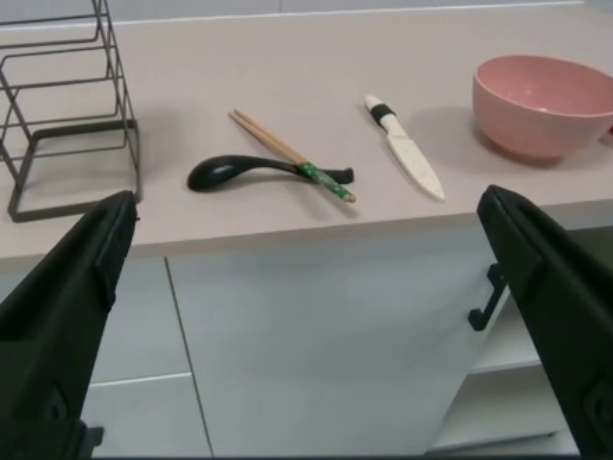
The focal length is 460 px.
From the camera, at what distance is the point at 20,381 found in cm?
6.7

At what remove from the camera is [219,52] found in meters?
0.71

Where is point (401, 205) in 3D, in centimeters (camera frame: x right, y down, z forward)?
(8.9, -2.3, 43.6)

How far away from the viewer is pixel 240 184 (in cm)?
44.8

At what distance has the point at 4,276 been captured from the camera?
395 mm

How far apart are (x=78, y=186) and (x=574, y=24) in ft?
3.01

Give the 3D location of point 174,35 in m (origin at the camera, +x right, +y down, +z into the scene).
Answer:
(-0.227, -0.334, 0.765)

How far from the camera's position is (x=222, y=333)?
507 mm

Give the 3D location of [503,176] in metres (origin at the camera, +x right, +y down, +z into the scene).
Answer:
(0.201, -0.055, 0.480)

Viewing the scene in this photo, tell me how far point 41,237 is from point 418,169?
363 mm

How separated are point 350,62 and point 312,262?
382 mm

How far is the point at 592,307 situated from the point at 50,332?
99 mm

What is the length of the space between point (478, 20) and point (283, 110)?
52.4cm

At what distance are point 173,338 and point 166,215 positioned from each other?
6.33 inches

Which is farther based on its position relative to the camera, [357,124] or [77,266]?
[357,124]

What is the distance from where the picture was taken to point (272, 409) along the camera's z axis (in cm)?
65.8

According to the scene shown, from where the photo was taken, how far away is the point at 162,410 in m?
0.60

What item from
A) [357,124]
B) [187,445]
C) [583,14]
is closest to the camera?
[357,124]

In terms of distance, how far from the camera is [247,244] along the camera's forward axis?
1.316 ft

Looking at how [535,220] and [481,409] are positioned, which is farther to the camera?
[481,409]

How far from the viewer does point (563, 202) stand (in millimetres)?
451

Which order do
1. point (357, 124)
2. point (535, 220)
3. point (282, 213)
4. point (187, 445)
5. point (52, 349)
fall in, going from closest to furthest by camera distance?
1. point (52, 349)
2. point (535, 220)
3. point (282, 213)
4. point (357, 124)
5. point (187, 445)

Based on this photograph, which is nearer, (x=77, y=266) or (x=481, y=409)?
(x=77, y=266)
